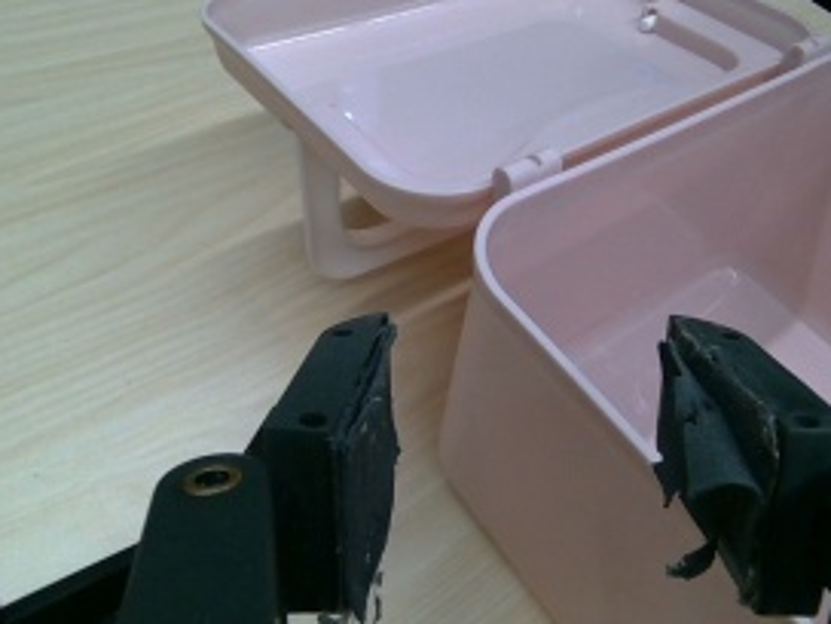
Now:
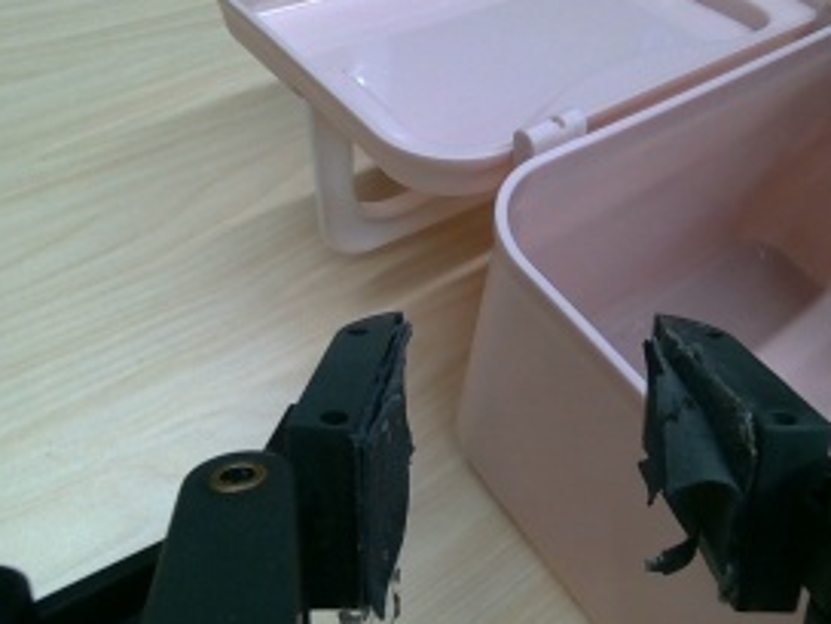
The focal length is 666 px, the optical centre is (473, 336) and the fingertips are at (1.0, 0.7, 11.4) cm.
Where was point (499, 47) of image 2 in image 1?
[480, 84]
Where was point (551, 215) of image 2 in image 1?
[527, 248]
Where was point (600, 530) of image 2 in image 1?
[578, 550]
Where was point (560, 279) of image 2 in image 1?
[535, 310]
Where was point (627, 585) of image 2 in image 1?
[609, 603]
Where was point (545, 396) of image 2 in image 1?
[522, 420]
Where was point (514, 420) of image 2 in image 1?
[493, 443]
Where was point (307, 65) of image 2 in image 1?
[294, 100]
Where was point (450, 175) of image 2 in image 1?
[431, 209]
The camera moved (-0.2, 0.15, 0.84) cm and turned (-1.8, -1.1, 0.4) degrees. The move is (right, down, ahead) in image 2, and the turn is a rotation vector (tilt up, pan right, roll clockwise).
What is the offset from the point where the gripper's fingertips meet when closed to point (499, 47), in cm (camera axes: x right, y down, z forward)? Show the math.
Match in image 1: (480, 84)
Lens distortion: small
Without the rotation = (480, 84) rotated by (1.8, 1.1, -0.4) degrees = (491, 60)
Shift in y = 60 − 47 = 13 px
Pixels from centre = 60 − 336 = -276 px
Depth = (focal length × move down − pixels from centre × move ahead) / shift = (666 × 0.15 − (-276) × 0.84) / 13 = (99.9 − (-231.84)) / 13 = 331.74 / 13 = 25.5 cm
Right of the camera = (x − centre x) × depth / focal length = (499 − 473) × 25.5 / 666 = 1.0 cm
Down from the camera = (y − centre y) × depth / focal length = (47 − 336) × 25.5 / 666 = -11.1 cm
Offset = (right, down, depth) − fingertips = (1.0, -11.1, 25.5) − (1.0, 0.7, 11.4) = (0.0, -11.8, 14.1) cm
Between the fingers? no
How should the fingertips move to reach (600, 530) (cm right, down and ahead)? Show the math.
Match in image 1: (578, 550)
Lens distortion: small
Without the rotation = (578, 550) rotated by (1.8, 1.1, -0.4) degrees = (591, 527)
Shift in x = 591 − 600 = -9 px, too small to triangulate
Depth ≈ 18.8 cm
Right of the camera = (x − centre x) × depth / focal length = (600 − 473) × 18.8 / 666 = 3.6 cm
Down from the camera = (y − centre y) × depth / focal length = (530 − 336) × 18.8 / 666 = 5.5 cm
Offset = (right, down, depth) − fingertips = (3.6, 5.5, 18.8) − (1.0, 0.7, 11.4) = (2.6, 4.8, 7.4) cm
Between the fingers? no
